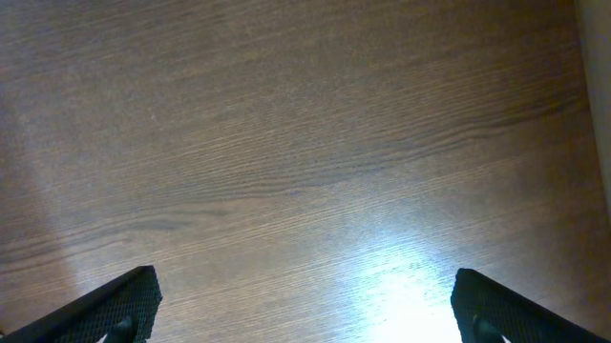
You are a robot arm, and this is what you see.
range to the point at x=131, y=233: 301 mm.
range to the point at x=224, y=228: 305 mm.
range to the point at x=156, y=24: 279 mm.
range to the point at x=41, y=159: 289 mm.
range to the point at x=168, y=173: 296 mm.
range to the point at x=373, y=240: 314 mm.
